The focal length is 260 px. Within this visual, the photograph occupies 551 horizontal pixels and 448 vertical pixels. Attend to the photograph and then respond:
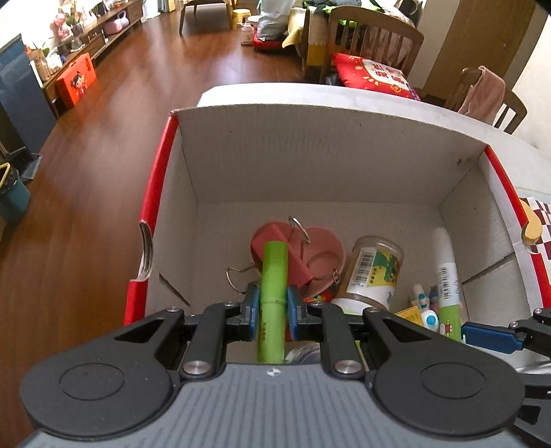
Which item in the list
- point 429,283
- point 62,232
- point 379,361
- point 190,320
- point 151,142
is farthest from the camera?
point 151,142

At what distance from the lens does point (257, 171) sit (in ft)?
0.694

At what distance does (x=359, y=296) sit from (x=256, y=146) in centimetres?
13.2

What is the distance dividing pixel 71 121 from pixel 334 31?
6.153ft

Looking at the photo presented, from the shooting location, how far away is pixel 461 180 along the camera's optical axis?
8.63 inches

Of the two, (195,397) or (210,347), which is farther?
(210,347)

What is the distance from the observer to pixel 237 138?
0.591 ft

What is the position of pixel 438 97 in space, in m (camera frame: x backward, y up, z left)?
(-1.826, 1.250, -1.568)

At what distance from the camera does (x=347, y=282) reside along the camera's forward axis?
181 millimetres

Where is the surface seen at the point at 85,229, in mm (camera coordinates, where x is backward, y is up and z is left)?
(-1009, 4, 904)

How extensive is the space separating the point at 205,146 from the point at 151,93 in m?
1.851

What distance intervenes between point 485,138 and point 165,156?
1.885 feet

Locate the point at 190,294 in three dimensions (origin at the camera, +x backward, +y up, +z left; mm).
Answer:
(-196, -51, 66)

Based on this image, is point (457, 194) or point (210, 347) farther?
point (457, 194)

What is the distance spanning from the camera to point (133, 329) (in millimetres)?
76

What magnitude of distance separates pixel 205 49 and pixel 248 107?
249.2cm

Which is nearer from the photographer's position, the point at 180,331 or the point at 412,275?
the point at 180,331

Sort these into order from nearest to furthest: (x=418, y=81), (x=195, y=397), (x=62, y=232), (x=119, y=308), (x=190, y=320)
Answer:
(x=195, y=397) < (x=190, y=320) < (x=119, y=308) < (x=62, y=232) < (x=418, y=81)

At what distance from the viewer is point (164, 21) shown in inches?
98.87

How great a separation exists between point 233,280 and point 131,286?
0.119m

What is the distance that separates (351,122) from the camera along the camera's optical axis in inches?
6.80

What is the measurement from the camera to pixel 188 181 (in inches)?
7.99

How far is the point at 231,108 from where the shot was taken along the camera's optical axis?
15.8 centimetres
